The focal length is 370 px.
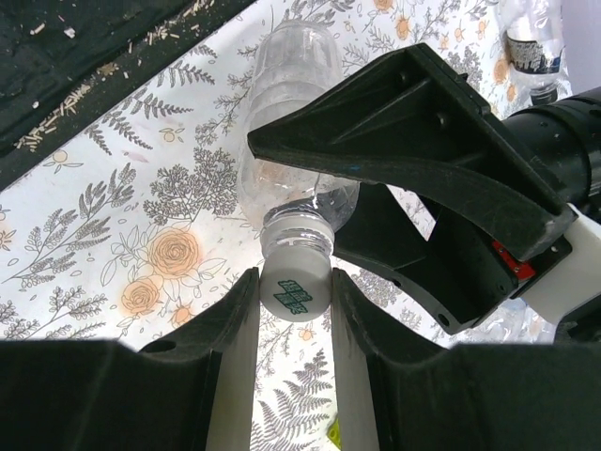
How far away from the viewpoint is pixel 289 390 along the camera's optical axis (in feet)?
1.247

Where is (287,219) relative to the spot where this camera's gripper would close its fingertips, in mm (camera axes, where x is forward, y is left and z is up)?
(5, 4, 23)

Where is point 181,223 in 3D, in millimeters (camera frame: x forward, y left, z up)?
(294, 95, 5)

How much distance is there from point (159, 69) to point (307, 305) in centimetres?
22.5

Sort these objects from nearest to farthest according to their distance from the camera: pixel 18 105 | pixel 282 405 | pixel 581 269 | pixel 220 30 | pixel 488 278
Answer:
pixel 581 269 → pixel 488 278 → pixel 18 105 → pixel 220 30 → pixel 282 405

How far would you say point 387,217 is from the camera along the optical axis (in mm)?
213

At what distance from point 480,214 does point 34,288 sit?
0.903ft

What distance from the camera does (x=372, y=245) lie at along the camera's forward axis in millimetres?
203

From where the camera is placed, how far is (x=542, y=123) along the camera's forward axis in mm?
168

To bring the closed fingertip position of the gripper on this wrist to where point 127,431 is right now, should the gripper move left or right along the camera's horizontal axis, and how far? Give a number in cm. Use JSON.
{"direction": "left", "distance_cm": 1.6}

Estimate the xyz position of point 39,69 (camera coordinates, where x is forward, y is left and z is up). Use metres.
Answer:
(0.234, 0.168, 0.103)

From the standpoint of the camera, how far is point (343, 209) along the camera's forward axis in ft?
0.568

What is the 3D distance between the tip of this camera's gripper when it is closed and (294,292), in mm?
10

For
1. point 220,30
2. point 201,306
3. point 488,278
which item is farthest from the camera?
point 201,306

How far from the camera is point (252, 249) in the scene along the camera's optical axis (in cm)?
33.1

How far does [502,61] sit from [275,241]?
1.603 feet

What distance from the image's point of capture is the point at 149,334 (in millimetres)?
295

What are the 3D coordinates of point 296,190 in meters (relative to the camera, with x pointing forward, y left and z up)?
(0.162, 0.002, 0.017)

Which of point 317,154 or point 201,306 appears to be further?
point 201,306

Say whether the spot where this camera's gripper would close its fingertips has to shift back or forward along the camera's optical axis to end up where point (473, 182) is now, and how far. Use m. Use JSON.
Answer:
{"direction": "back", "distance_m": 0.029}

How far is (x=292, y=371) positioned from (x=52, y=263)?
24.0cm

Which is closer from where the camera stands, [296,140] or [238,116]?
[296,140]

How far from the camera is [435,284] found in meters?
0.191

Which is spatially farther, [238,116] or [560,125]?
[238,116]

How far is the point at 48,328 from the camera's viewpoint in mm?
256

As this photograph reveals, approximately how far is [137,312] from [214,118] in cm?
16.4

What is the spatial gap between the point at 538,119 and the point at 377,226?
93 mm
